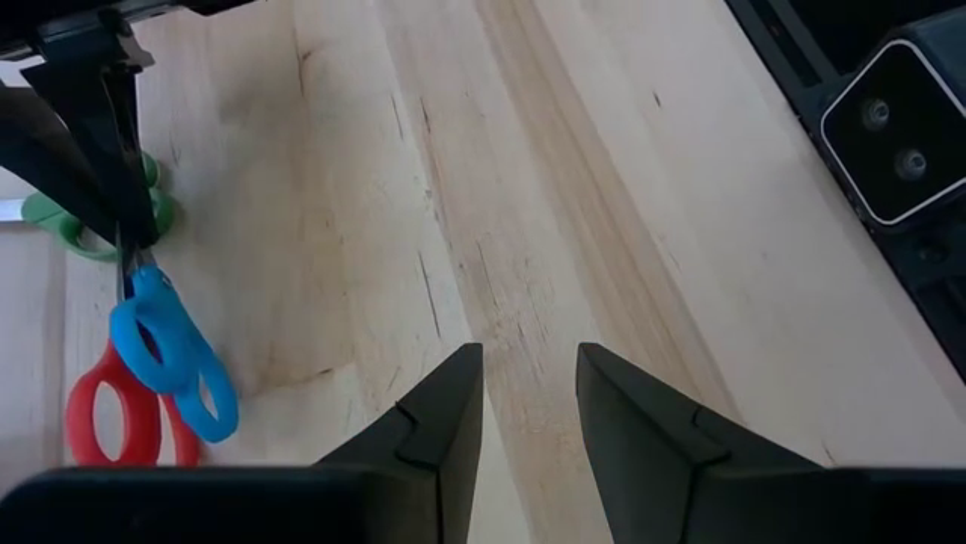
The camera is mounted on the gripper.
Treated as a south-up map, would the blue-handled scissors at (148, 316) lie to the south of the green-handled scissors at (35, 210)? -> no
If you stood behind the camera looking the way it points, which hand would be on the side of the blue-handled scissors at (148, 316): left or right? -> left
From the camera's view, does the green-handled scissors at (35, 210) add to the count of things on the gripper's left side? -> yes
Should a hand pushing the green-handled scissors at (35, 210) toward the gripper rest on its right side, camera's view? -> no
